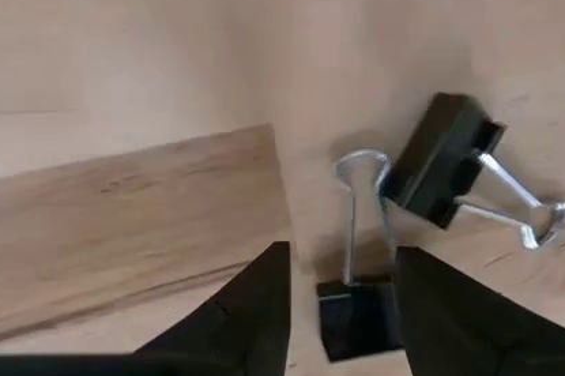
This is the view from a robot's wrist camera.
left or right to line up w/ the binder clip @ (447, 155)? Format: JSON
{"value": "right"}
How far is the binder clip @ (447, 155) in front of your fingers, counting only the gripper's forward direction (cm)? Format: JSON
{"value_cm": 1.6}
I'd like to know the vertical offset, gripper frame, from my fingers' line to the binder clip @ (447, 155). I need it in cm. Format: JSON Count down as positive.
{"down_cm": -2.1}
